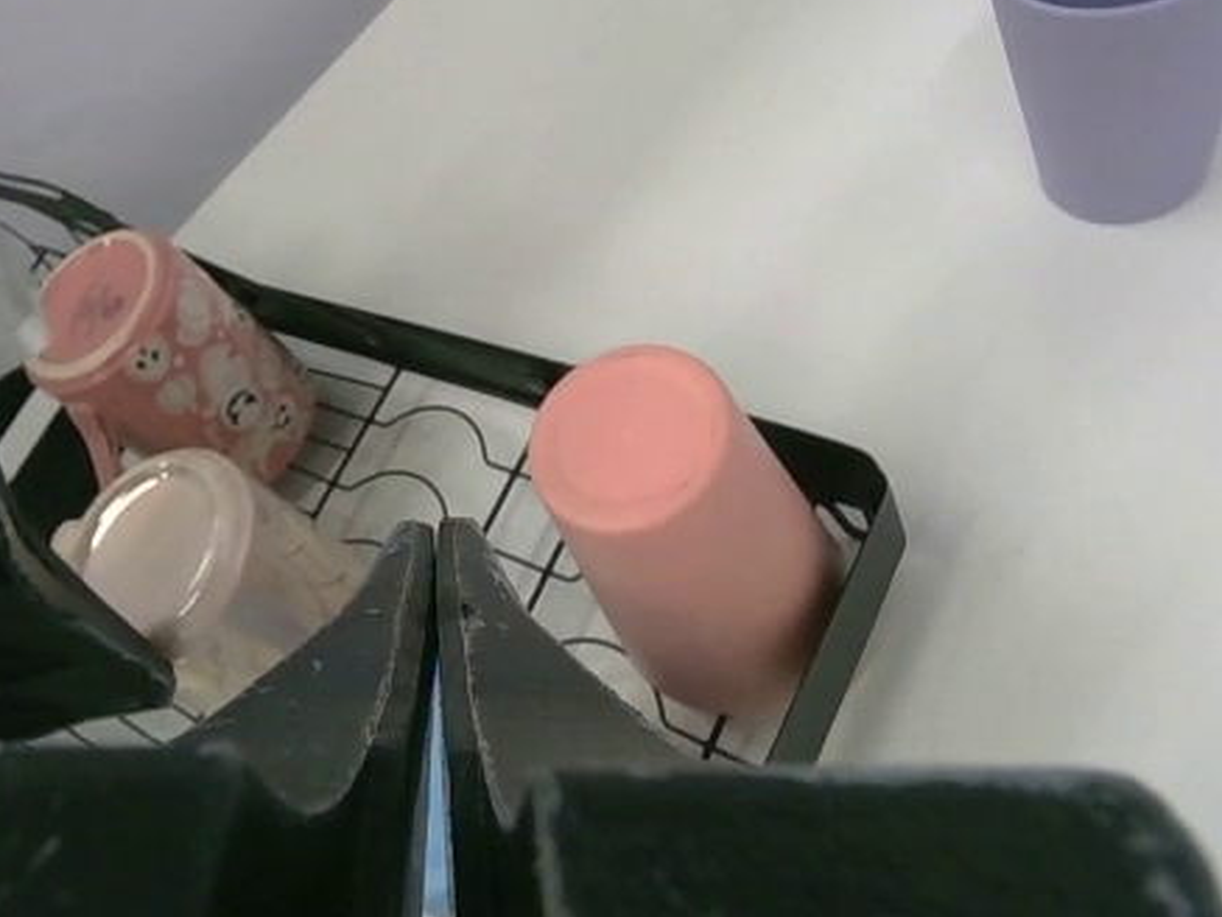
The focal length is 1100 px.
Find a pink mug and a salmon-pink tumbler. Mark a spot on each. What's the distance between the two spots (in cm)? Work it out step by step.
Pink mug: pixel (157, 364), depth ≈ 47.3 cm
Salmon-pink tumbler: pixel (692, 532), depth ≈ 30.4 cm
Gap in the image plane ≈ 20.2 cm
Depth gap = 47.3 − 30.4 = 16.9 cm
Straight-line distance = √(gap in the image plane² + depth gap²) = √(20.2² + 16.9²) = 26.3 cm
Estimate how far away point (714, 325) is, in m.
0.503
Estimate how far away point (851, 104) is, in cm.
53.3
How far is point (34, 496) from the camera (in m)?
0.583
